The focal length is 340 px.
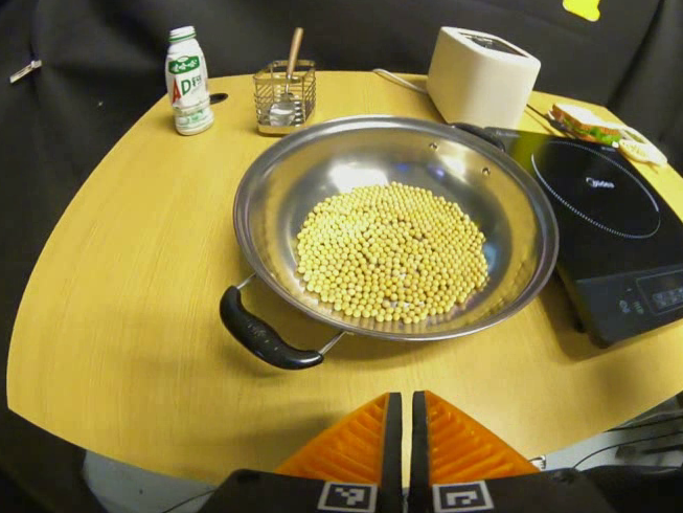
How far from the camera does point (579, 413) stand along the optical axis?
19.9cm

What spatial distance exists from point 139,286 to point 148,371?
97 mm

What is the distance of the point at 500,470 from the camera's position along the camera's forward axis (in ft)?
0.243

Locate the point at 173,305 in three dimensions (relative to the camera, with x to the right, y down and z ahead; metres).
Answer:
(-0.156, 0.050, 0.279)

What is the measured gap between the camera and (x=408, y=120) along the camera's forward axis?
1.123ft

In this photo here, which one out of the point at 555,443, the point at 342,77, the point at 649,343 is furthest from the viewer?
the point at 342,77

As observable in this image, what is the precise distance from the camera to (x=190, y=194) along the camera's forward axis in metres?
0.378

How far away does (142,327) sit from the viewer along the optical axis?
0.261 metres

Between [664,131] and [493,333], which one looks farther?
[664,131]

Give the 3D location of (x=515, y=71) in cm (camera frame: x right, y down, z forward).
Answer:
(22.8, -29.8, 36.2)

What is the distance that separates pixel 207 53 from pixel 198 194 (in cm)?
53.8

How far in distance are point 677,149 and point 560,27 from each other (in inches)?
24.67

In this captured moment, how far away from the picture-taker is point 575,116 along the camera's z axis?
0.463m

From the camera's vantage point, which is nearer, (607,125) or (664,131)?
(607,125)

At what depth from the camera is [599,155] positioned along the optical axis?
14.59 inches

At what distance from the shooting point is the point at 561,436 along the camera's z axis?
18.9 centimetres

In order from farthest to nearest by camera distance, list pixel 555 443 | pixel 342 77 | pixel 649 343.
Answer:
pixel 342 77, pixel 649 343, pixel 555 443

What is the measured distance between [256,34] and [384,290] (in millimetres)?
745

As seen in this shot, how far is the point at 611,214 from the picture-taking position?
0.942 feet

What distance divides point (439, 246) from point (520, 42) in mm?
821

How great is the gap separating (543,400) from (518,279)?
119mm

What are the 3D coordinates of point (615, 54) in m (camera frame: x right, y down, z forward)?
(0.832, -0.754, 0.619)

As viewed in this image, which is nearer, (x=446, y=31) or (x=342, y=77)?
(x=446, y=31)
